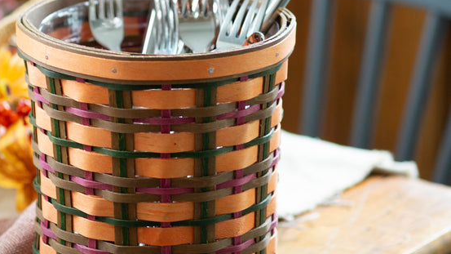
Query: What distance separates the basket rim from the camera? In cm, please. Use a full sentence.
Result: The basket rim lies at roughly 79.2 centimetres from the camera.
